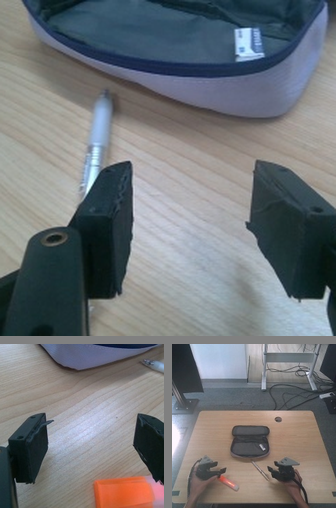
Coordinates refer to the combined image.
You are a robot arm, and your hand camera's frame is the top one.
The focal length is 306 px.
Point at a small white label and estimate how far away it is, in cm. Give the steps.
Pixel: (247, 41)
Edges: (236, 45), (261, 43)
Span in the image = √((261 − 236)² + (45 − 43)²) = 25 px
Real span ≈ 1.6 cm
Depth = focal length × real span / span in the image = 306 × 1.6 / 25 = 19.6 cm
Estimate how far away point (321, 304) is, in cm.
11.5
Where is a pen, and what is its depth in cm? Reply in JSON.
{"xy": [95, 145], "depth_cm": 16.7}
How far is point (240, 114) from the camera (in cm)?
17.0
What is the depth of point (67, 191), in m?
0.161
